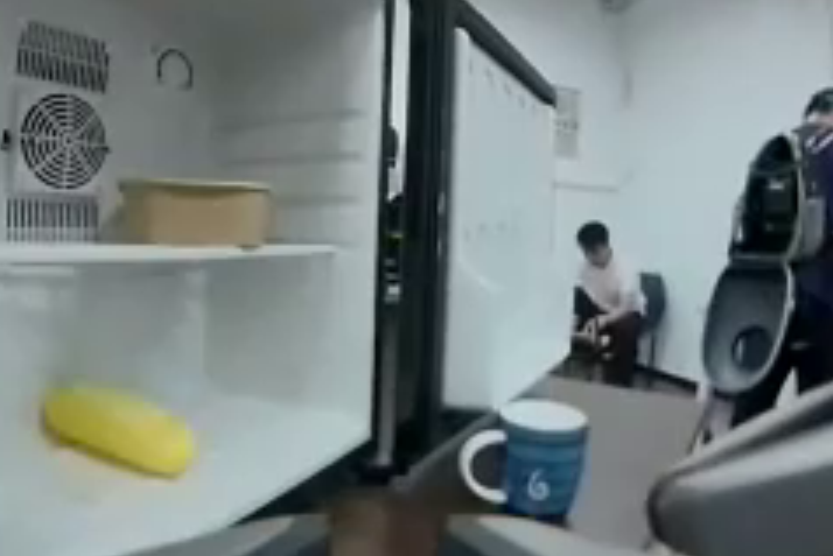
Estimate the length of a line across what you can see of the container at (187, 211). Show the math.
True span ≈ 11.2 cm
Opposite edges: (120, 213), (271, 213)
Span in pixels = 271 - 120 = 151 px
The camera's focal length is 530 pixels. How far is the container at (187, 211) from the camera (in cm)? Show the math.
Depth = focal length · true span / span in pixels = 530 · 11.2 / 151 = 39.3 cm
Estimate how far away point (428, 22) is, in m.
0.468
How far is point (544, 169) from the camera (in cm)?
76.7
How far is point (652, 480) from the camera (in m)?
0.495
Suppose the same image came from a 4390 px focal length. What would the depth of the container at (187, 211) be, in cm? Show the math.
Depth = focal length · true span / span in pixels = 4390 · 11.2 / 151 = 325.6 cm
